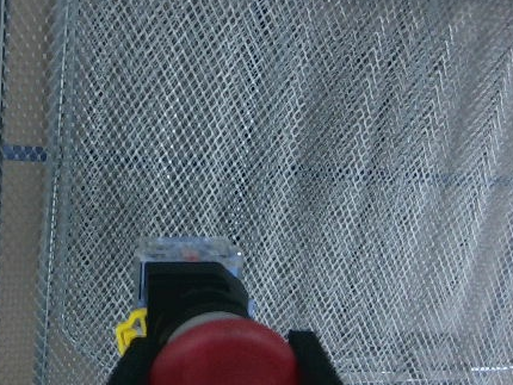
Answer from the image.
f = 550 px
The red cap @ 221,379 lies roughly 0.026 m from the fingertips.
